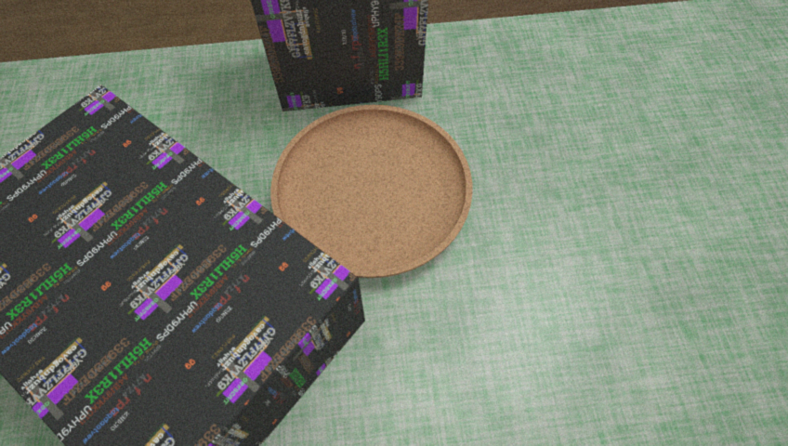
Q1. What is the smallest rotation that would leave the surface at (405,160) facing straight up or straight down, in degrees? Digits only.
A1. 0

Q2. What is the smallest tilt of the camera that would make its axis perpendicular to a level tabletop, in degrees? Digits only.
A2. 28

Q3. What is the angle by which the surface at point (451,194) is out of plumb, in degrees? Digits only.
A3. 67

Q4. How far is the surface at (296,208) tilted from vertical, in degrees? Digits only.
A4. 69

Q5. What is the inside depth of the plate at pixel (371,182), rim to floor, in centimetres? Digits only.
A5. 1.3

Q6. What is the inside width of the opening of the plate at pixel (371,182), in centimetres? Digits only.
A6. 13.3

